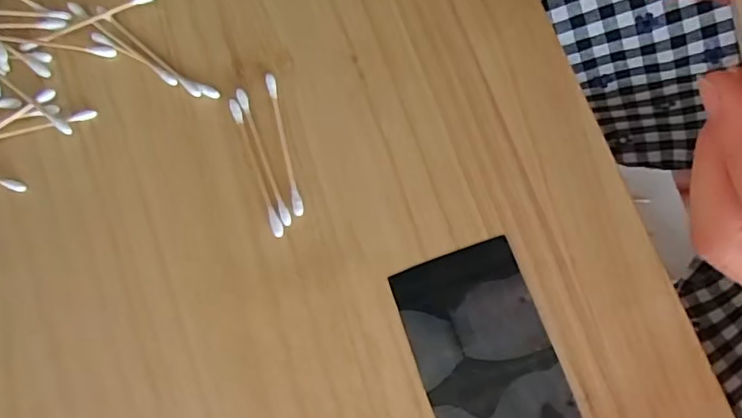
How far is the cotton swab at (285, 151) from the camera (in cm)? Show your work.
Endpoints: (268, 72), (300, 216)
Actual size ~ 7.2 cm
Size in the image = sqrt((300 - 268)**2 + (216 - 72)**2) = 148 px
Focal length ~ 560 px
Depth = focal length * actual size / size in the image = 560 * 7.2 / 148 = 27.2 cm
